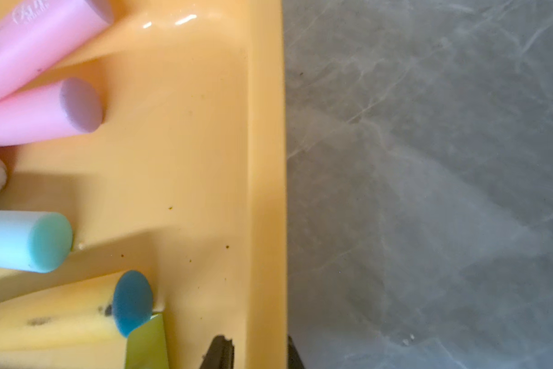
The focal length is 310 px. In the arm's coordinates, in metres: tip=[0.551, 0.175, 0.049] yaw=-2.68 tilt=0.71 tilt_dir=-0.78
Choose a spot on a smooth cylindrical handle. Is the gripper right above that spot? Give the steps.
Smooth cylindrical handle: pixel (94, 310)
Spot straight below the gripper: (268, 322)
Gap right in the image ≈ -0.058 m
Gap up in the image ≈ 0.007 m
Image right, in the arm's axes = (cos(yaw), sin(yaw)) = (cos(-2.68), sin(-2.68)) = (-0.895, -0.445)
Image up, in the arm's axes = (-sin(yaw), cos(yaw)) = (0.445, -0.895)
Move = gap right * image right + gap up * image up = -0.058 * (-0.895, -0.445) + 0.007 * (0.445, -0.895) = (0.055, 0.020) m
Goal = tip + move = (0.551, 0.175) + (0.055, 0.020) = (0.606, 0.195) m
Distance to move = sqrt(0.055^2 + 0.020^2) = 0.059 m
Lined up (within 0.02 m)? 0.059 >= 0.02, so no
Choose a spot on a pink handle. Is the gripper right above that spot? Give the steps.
Pink handle: pixel (64, 14)
Spot straight below the gripper: (268, 322)
Gap right in the image ≈ -0.066 m
Gap up in the image ≈ 0.108 m
Image right, in the arm's axes = (cos(yaw), sin(yaw)) = (cos(-2.68), sin(-2.68)) = (-0.895, -0.445)
Image up, in the arm's axes = (-sin(yaw), cos(yaw)) = (0.445, -0.895)
Move = gap right * image right + gap up * image up = -0.066 * (-0.895, -0.445) + 0.108 * (0.445, -0.895) = (0.107, -0.067) m
Goal = tip + move = (0.551, 0.175) + (0.107, -0.067) = (0.658, 0.108) m
Distance to move = sqrt(0.107^2 + (-0.067)^2) = 0.126 m
Lined up (within 0.02 m)? 0.126 >= 0.02, so no
